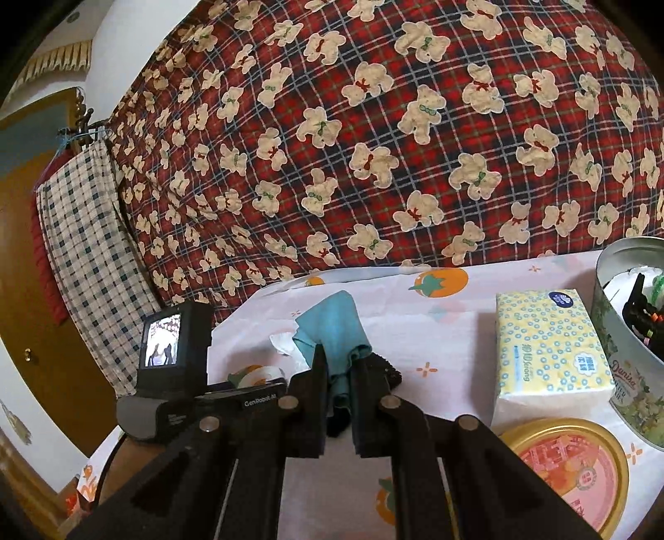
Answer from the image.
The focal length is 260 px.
Q: The surface at (382, 451) or the surface at (255, 320), farther from camera?
A) the surface at (255, 320)
B) the surface at (382, 451)
A: A
Q: How far into the scene is the teal cloth near (336, 332), counting from the camera?
A) 22.6 centimeters
B) 12.0 centimeters
A: B
Q: depth from camera for the surface at (230, 224)
A) 12.9 centimeters
B) 20.5 centimeters
C) 51.8 centimeters
D) 32.6 centimeters
A: C
Q: So how far is the surface at (255, 320) from the teal cloth near (336, 332)?
A) 66.9 centimeters
B) 38.9 centimeters
C) 115.1 centimeters
A: B
